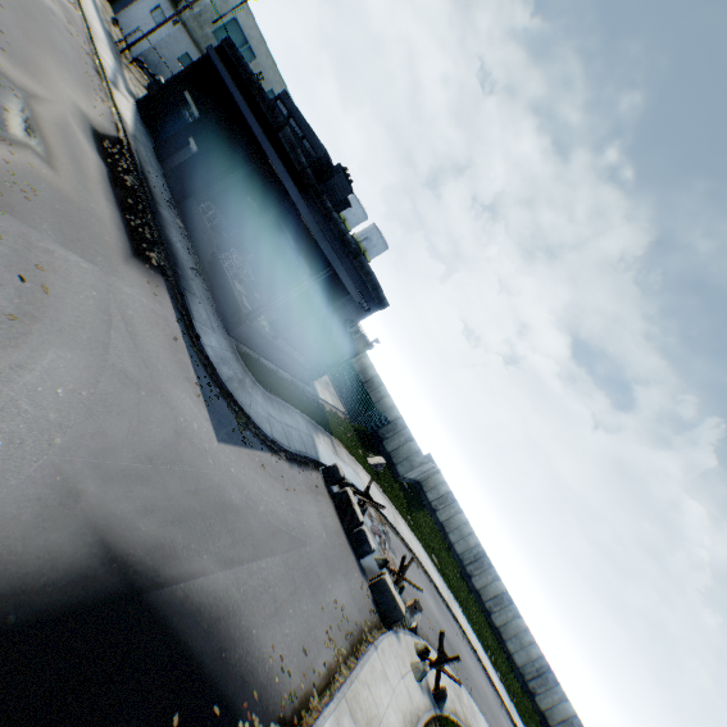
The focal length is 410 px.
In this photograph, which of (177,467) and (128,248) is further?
(128,248)

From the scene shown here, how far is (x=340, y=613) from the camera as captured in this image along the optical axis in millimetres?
14362

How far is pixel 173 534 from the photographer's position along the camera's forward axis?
899cm

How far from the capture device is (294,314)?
21846mm

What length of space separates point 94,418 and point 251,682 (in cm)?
648

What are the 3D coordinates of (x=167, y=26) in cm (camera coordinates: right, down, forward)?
(-1546, -2651, 3082)

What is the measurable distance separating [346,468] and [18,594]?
1954 cm

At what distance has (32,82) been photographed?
13.9 metres

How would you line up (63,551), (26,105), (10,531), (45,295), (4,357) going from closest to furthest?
(10,531)
(63,551)
(4,357)
(45,295)
(26,105)

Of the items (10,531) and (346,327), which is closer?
(10,531)

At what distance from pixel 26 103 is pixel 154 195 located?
20.4 ft

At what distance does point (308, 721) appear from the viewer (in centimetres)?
986

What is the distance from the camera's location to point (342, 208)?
28.4 metres

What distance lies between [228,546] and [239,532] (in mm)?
744

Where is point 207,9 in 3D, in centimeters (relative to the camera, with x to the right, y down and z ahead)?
(-1205, -2716, 3010)

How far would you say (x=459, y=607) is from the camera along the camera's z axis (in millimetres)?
35009

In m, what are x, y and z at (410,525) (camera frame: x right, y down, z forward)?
(3.80, 13.15, 34.26)

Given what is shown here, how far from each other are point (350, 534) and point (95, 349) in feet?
45.2

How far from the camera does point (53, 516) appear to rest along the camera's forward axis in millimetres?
6682

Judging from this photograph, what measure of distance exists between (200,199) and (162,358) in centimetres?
1260

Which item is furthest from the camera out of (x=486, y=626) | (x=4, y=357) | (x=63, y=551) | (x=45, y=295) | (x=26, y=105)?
(x=486, y=626)

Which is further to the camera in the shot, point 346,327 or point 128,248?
point 346,327

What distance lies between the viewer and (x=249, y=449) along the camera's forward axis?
14.5 m
